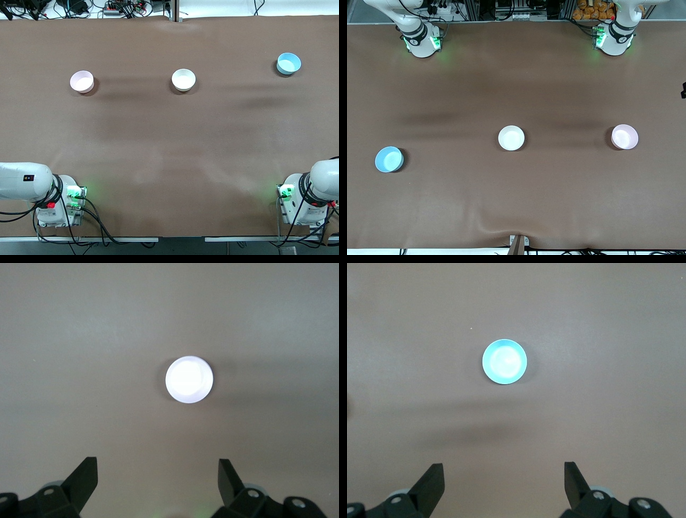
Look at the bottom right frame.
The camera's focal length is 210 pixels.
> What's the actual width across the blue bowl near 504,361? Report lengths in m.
About 0.12 m, judging by the image.
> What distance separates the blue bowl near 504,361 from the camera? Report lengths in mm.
Its depth is about 585 mm.
